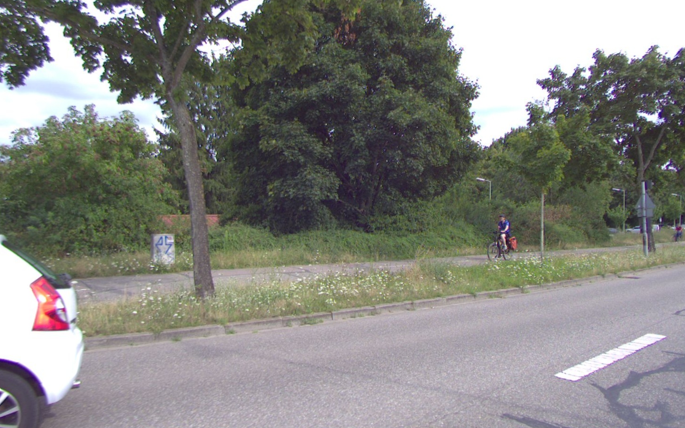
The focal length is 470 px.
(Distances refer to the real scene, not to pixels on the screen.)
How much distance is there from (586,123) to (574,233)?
10975 mm

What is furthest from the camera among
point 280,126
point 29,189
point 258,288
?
point 280,126

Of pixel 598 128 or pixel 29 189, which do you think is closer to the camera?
pixel 29 189

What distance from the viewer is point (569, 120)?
23144mm

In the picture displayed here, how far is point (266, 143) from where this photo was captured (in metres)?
17.5

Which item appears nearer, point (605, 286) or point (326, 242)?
point (605, 286)

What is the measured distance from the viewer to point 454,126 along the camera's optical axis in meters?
19.4

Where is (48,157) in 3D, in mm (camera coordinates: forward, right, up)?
(14083, -9157, 1708)

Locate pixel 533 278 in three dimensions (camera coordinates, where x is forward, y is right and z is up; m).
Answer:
(12.67, 5.00, -1.64)

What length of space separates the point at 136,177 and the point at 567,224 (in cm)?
2766

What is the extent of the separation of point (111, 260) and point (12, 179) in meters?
4.87

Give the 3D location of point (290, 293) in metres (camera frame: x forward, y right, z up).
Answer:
(8.38, -0.95, -1.38)

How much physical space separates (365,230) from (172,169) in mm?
26407

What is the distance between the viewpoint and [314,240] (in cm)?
1676

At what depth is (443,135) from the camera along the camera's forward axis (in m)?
21.6

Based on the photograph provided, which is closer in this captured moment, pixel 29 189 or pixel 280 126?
pixel 29 189

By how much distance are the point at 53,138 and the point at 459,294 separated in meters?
11.7

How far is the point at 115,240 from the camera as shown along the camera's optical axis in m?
13.5

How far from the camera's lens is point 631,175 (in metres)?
24.7

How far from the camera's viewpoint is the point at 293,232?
58.4 feet

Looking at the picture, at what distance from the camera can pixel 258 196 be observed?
758 inches

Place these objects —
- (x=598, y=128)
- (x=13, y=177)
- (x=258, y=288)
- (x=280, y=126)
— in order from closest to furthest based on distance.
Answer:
(x=258, y=288) < (x=13, y=177) < (x=280, y=126) < (x=598, y=128)

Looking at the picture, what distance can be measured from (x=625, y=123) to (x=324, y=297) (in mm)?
20046
